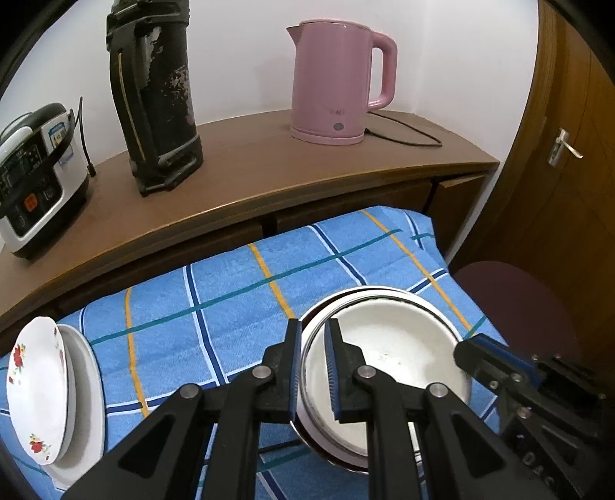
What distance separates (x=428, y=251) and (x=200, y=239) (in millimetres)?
310

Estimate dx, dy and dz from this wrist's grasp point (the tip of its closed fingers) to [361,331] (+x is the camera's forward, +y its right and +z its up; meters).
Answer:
(0.029, 0.037, -0.013)

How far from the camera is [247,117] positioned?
0.49m

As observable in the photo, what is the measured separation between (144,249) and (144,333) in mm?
93

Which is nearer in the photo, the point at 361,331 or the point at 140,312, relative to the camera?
the point at 361,331

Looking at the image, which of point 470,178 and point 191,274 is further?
point 470,178

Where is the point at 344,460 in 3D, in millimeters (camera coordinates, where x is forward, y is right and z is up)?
(86, 17, -97)

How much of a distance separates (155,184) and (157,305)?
161 millimetres

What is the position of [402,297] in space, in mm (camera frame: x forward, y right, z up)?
(155, 65, -24)

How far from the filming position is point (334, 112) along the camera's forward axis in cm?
32.4

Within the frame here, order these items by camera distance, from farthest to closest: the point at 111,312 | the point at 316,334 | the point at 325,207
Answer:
the point at 325,207, the point at 111,312, the point at 316,334

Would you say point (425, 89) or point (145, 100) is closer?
point (145, 100)

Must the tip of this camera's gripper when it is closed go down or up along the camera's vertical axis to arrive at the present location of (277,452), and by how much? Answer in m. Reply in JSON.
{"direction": "down", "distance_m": 0.104}

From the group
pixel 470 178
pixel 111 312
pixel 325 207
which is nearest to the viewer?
pixel 111 312

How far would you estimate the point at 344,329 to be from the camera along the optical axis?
154 mm

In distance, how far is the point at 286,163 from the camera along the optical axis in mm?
309

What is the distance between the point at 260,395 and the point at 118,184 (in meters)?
0.41

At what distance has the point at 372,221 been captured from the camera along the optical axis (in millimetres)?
301

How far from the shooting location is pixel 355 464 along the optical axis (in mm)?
84

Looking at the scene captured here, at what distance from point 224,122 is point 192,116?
26.1 cm

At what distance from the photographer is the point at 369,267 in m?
0.25

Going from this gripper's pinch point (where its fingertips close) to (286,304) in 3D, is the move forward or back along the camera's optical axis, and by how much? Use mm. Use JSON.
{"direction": "forward", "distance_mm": 84}

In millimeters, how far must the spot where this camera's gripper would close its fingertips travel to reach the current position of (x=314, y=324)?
11

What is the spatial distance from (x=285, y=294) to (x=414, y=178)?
0.999 feet

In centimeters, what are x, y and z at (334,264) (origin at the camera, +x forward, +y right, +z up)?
(25.0, 2.6, 0.0)

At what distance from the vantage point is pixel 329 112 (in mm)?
324

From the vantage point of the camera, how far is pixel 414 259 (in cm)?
26.0
